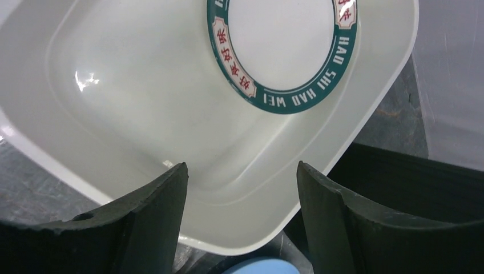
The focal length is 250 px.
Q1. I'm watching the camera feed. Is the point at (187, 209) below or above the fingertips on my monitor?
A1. below

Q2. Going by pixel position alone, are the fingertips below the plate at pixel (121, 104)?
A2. yes

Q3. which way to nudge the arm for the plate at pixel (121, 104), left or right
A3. left

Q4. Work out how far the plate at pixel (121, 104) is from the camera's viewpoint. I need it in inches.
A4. ~9.1 inches

